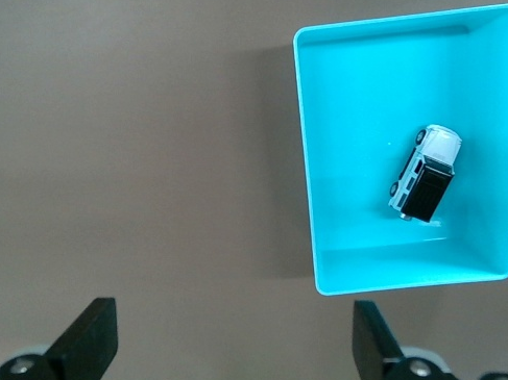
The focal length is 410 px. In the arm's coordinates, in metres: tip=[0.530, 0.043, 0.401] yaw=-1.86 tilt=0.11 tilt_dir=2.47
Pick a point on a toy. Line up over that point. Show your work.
Toy: at (426, 176)
Where the gripper would land: (266, 143)
Gap right in the image ≈ 0.206 m
Gap up in the image ≈ -0.036 m
Image right, in the arm's axes = (cos(yaw), sin(yaw)) = (cos(-1.86), sin(-1.86)) = (-0.285, -0.958)
Image up, in the arm's axes = (-sin(yaw), cos(yaw)) = (0.958, -0.285)
Move = gap right * image right + gap up * image up = 0.206 * (-0.285, -0.958) + (-0.036) * (0.958, -0.285) = (-0.093, -0.187) m
Goal = tip + move = (0.530, 0.043) + (-0.093, -0.187) = (0.437, -0.144) m
Distance to move = sqrt((-0.093)^2 + (-0.187)^2) = 0.209 m
Lined up to begin with (within 0.02 m)? 0.209 >= 0.02, so no
